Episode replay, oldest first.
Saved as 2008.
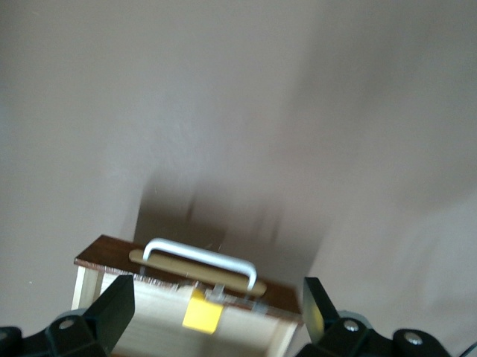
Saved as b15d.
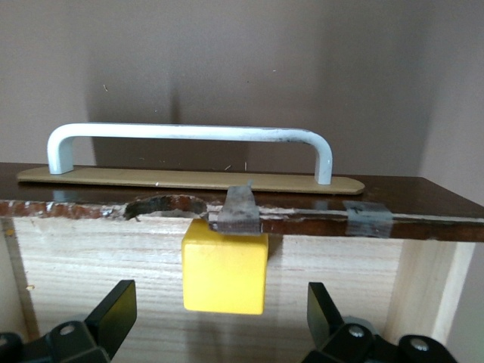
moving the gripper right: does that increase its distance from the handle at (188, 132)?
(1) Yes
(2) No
1
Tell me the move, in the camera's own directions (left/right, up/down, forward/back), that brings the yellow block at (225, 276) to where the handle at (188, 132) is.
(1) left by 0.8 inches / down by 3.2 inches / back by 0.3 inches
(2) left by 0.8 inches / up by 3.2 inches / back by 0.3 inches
2
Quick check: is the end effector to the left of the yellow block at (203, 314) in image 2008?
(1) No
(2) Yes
1
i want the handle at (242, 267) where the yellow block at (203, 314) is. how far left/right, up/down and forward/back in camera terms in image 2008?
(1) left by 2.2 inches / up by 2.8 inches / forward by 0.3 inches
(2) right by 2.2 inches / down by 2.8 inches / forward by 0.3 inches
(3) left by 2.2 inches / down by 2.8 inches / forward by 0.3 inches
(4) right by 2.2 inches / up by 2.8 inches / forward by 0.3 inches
3
